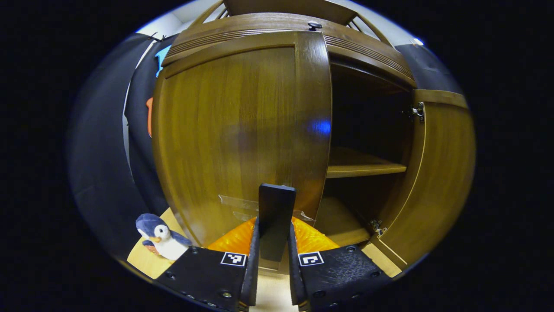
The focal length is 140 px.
When you look at this picture and think about how far things are from the camera, which would you say is nearer, the spot at pixel (223, 231) or the spot at pixel (175, 156)? Answer in a sentence.
Answer: Between the spot at pixel (223, 231) and the spot at pixel (175, 156), the one that comes first in depth is the spot at pixel (175, 156).
Looking at this photo, would you say the spot at pixel (227, 151) is nearer to the camera than the spot at pixel (374, 200)?
Answer: yes
How far off is the spot at pixel (175, 156) from the spot at pixel (374, 200), in metres? Answer in a sentence.
Answer: Measured in 3D, the distance from the spot at pixel (374, 200) to the spot at pixel (175, 156) is 0.517 meters.
